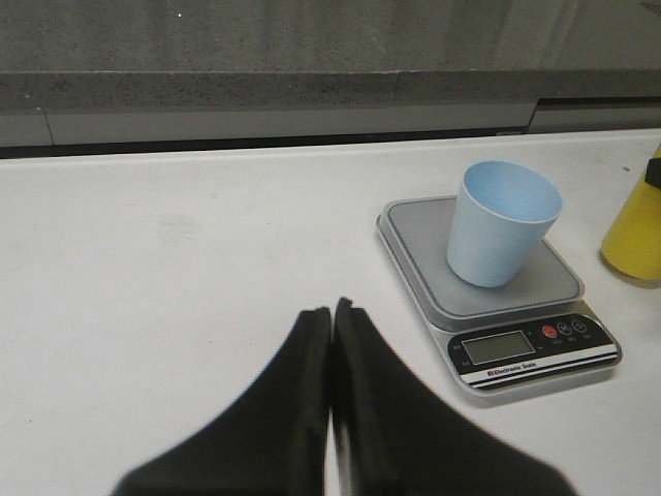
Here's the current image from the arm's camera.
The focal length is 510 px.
[request] Next: overall length of the cup at (508, 206).
[reply] 10.1 cm.
[request] So how far away from us is the bottle in this picture?
[reply] 47.5 cm.
